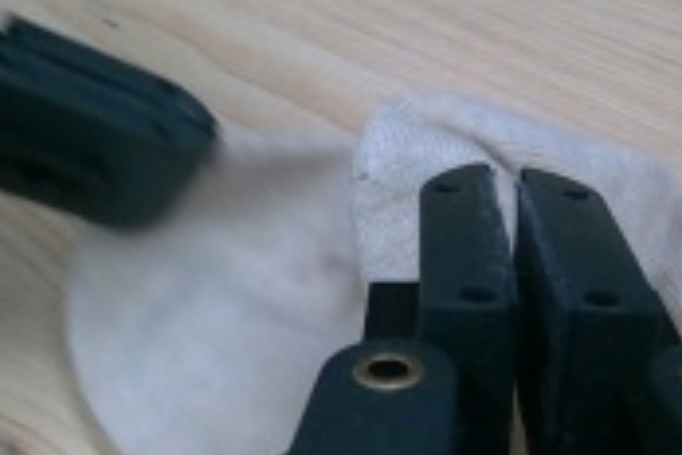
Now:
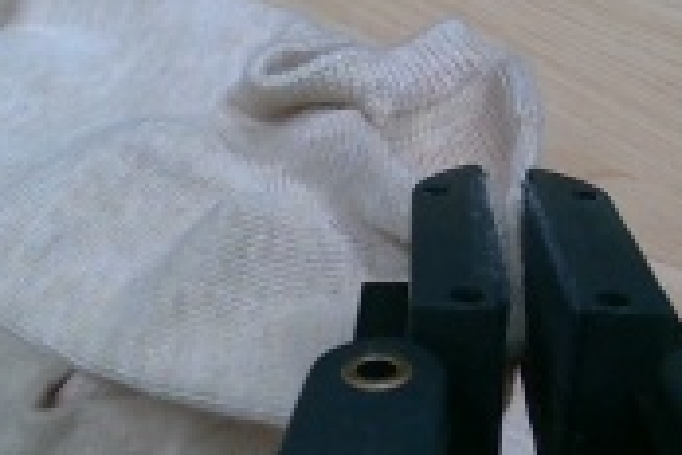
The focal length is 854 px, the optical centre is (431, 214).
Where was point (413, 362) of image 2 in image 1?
on the gripper
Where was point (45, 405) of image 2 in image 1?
out of view
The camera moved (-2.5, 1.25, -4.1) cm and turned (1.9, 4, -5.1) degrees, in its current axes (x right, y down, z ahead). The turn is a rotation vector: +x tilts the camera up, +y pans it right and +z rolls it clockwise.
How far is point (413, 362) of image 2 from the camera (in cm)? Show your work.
In image 1: it moves with the camera, so can't triangulate
Depth by eye ~ 7.2 cm
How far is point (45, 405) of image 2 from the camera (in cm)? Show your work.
In image 1: out of view, so can't triangulate
Depth by eye ~ 16.3 cm
